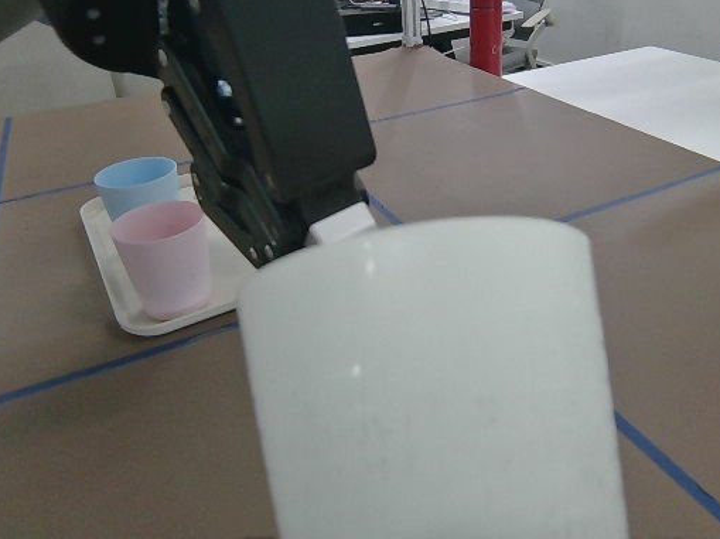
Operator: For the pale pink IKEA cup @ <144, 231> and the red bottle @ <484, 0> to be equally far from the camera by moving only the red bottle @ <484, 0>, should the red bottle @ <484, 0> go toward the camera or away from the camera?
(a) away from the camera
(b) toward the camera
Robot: (b)
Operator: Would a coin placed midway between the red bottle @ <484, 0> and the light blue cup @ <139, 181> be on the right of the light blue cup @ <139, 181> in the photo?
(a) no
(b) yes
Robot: (b)
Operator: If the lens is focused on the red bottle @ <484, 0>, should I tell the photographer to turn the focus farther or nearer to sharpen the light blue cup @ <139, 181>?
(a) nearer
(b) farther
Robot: (a)
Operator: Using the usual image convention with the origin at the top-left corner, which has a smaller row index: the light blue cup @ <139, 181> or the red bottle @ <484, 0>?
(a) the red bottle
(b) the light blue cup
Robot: (a)
